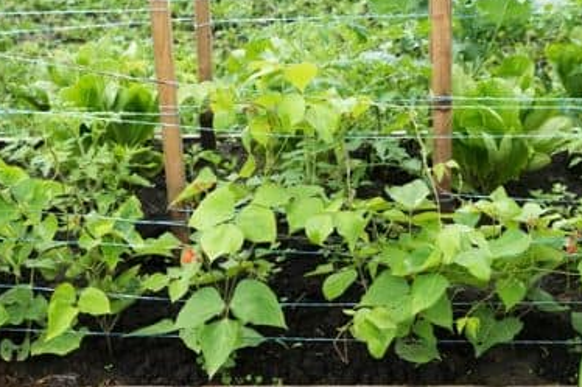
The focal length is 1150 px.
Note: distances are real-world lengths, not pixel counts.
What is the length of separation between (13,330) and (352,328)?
3.25ft

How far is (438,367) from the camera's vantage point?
3.37 m

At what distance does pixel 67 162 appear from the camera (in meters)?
3.62

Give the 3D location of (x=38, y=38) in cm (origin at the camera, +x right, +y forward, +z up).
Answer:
(-135, 606, 83)

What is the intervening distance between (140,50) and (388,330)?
204 centimetres

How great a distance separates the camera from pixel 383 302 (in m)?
3.19

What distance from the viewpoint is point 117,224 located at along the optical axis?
332 cm

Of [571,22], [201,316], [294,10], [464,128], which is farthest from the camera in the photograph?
[294,10]

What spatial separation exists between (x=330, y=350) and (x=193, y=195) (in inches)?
24.8

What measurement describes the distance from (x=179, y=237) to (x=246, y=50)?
0.65 m

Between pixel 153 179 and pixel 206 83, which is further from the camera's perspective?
pixel 153 179

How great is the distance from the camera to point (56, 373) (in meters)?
3.41

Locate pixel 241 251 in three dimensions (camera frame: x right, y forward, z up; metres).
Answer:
(-0.15, 3.56, -0.18)

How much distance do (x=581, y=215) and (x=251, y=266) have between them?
95 centimetres

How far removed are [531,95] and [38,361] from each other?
1828mm

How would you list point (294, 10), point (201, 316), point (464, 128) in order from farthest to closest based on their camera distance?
point (294, 10)
point (464, 128)
point (201, 316)

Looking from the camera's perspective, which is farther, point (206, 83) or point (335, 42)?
point (335, 42)

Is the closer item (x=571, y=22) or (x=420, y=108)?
(x=420, y=108)

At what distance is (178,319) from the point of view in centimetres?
316

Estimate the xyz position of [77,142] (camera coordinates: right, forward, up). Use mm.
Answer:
(-690, 3692, 165)

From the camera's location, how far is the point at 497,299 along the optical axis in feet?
11.4

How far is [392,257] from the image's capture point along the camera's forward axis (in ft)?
10.4

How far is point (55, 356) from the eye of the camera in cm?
346
